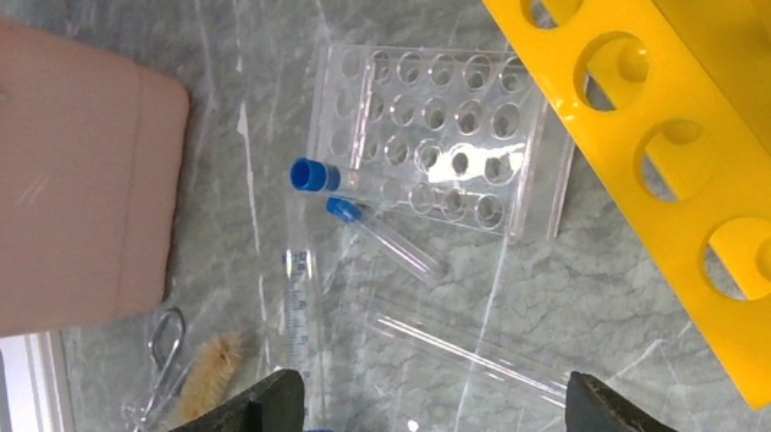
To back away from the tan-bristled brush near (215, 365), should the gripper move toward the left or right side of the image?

right

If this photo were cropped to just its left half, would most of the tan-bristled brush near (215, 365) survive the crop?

yes

